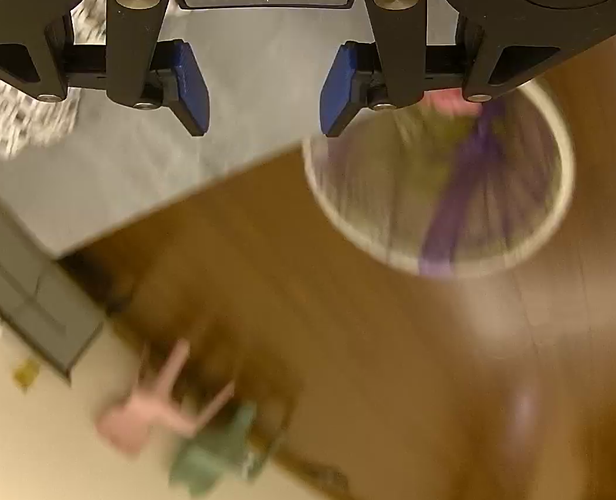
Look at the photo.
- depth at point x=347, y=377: 133.7 cm
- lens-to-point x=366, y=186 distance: 49.4 cm
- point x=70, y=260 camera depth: 150.4 cm
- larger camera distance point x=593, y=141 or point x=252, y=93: point x=593, y=141
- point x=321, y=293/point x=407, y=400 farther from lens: point x=407, y=400
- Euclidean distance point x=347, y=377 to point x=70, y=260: 109.8 cm
